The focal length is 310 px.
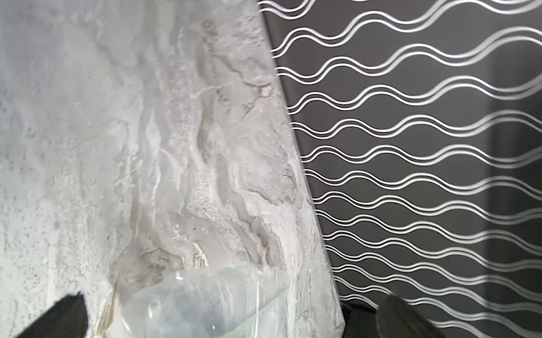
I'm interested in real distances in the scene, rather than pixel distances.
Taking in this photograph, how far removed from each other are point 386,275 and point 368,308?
0.374 ft

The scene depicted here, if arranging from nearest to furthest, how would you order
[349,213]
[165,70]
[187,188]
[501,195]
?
[165,70] < [187,188] < [501,195] < [349,213]

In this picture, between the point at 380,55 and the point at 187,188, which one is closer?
the point at 187,188

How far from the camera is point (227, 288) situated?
12.53 inches

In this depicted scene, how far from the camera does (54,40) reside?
0.528 feet

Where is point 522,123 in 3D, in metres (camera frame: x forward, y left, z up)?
(0.347, -0.254, 0.046)

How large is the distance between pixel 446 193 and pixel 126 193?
1.276 feet

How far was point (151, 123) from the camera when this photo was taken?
224 mm

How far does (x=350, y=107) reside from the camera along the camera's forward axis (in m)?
0.409

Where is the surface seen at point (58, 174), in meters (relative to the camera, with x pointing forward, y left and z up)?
(0.170, 0.127, -0.003)

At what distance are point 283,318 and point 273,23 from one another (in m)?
0.361

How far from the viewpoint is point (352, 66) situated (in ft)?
1.243

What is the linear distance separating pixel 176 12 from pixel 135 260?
0.610 feet

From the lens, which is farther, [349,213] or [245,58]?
[349,213]

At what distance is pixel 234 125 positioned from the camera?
31.2cm

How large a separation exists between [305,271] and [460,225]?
21.2 cm

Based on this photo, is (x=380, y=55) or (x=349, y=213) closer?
(x=380, y=55)

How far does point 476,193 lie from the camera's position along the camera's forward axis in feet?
1.348

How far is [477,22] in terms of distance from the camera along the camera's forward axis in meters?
0.312

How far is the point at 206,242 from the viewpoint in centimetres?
28.7

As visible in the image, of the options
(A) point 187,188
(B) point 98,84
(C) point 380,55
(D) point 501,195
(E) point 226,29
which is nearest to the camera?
(B) point 98,84

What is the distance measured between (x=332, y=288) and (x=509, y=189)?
300mm

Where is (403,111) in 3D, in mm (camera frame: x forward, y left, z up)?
(386, -155, 66)
